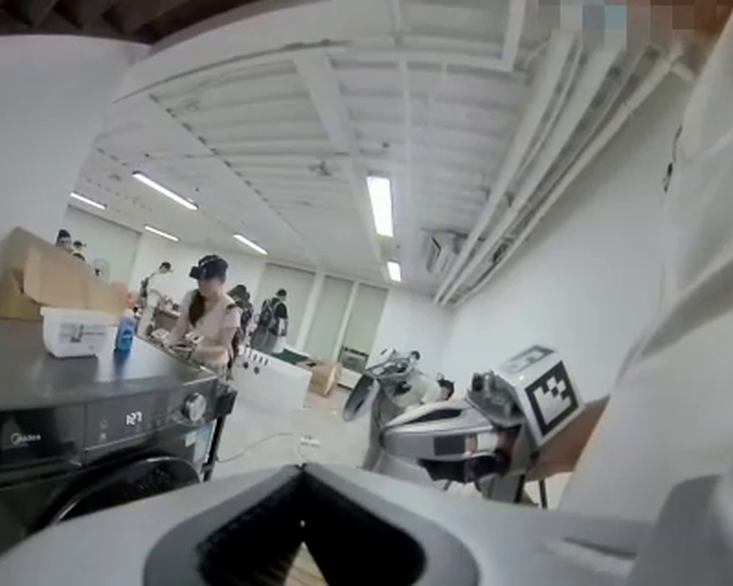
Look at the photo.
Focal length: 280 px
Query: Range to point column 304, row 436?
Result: 291cm.
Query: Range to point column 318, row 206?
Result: 374cm.
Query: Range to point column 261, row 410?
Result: 324cm.
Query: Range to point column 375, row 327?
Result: 492cm.
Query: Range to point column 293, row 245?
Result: 514cm.
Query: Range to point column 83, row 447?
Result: 25cm.
